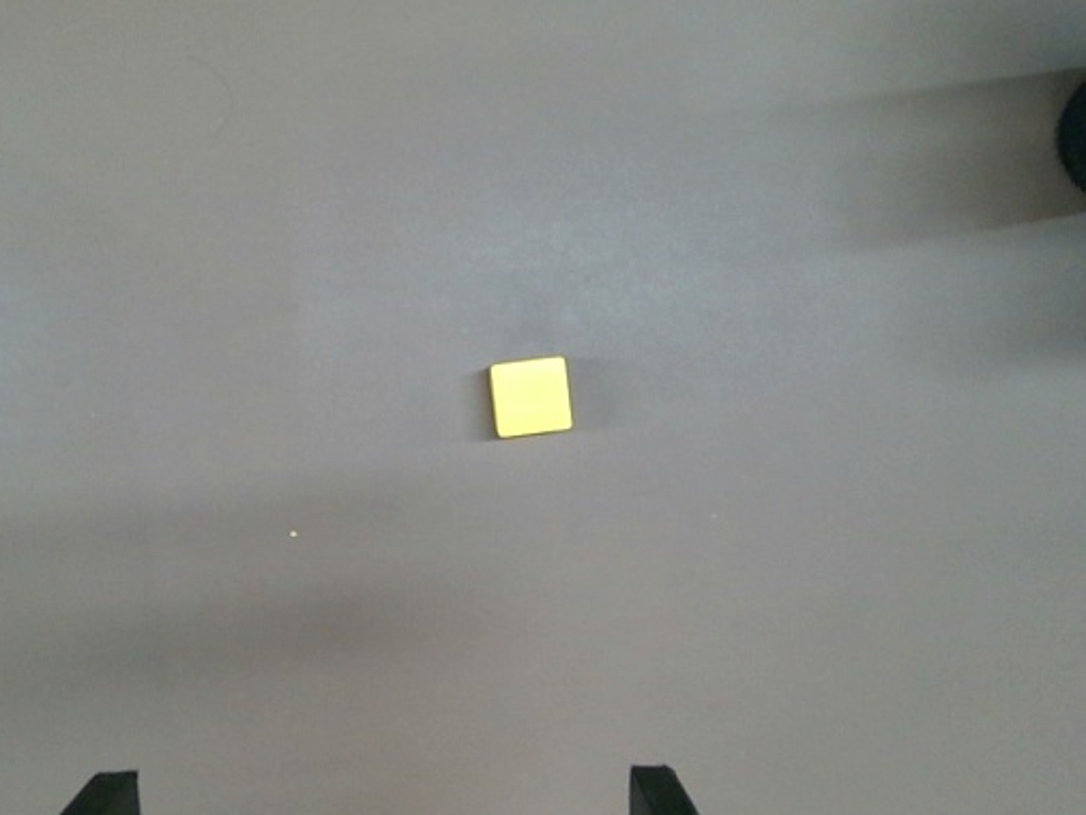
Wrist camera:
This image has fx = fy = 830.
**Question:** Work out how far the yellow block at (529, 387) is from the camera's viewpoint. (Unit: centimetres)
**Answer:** Roughly 56.7 centimetres.

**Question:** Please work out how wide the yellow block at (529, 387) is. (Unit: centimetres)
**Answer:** Roughly 5.3 centimetres.

